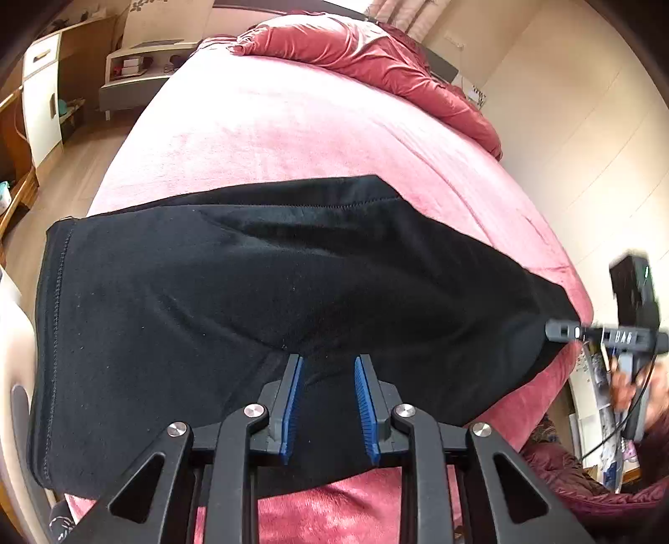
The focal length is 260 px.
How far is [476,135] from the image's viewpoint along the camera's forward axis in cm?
112.3

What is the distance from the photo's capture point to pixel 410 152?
46.2 centimetres

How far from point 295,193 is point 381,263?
102 mm

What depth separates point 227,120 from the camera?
0.976ft

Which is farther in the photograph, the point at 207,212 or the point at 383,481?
the point at 207,212

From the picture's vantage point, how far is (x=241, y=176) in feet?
0.799

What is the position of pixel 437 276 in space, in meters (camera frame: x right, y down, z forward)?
(0.119, -0.016, 0.259)

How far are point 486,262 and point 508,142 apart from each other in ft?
7.417

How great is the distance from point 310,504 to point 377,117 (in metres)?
0.703

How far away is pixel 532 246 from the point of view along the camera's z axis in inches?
21.34

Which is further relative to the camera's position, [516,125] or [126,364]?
[516,125]

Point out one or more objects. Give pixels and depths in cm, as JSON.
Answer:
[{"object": "pink bed", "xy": [317, 126], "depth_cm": 36.8}]

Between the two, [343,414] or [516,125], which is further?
[516,125]

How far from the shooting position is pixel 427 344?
214 millimetres

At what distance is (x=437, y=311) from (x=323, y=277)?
11.9 cm

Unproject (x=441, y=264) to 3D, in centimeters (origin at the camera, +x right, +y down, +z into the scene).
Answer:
(13.0, -3.0, 27.2)

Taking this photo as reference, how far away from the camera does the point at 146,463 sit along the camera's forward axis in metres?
0.046

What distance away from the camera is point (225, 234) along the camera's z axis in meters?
0.183
